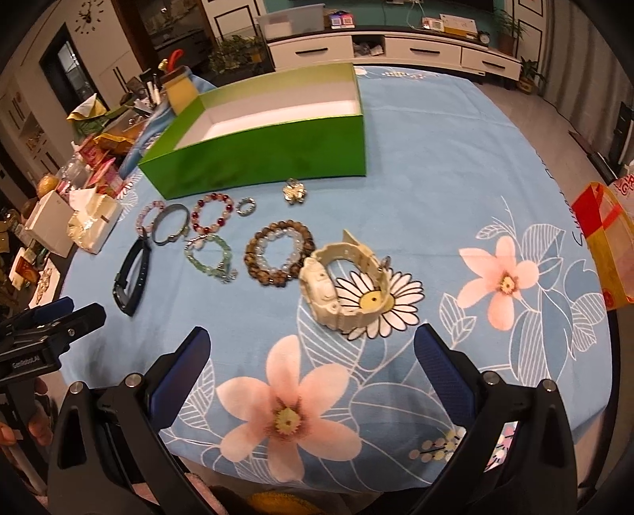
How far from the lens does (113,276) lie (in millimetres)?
246

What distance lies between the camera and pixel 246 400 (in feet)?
0.51

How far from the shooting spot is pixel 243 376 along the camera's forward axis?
0.16 metres

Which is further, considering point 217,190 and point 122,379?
point 217,190

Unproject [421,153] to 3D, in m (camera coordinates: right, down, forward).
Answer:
(0.128, -0.124, 0.252)

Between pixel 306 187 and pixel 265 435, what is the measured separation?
0.23 m

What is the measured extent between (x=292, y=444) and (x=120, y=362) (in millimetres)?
198

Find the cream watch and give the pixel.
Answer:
(340, 286)

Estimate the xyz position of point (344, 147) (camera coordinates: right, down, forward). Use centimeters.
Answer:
(2.9, -10.5, 21.4)

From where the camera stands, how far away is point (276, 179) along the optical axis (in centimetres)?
25.8

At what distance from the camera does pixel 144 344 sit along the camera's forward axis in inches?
7.44

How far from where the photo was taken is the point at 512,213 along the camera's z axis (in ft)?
0.62

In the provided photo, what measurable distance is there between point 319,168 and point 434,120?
212 mm

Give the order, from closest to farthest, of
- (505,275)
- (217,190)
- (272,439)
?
(272,439), (505,275), (217,190)

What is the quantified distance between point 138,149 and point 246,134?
36.6cm

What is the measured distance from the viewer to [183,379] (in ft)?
0.26

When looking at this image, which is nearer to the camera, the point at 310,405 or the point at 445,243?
the point at 310,405

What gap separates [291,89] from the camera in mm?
330
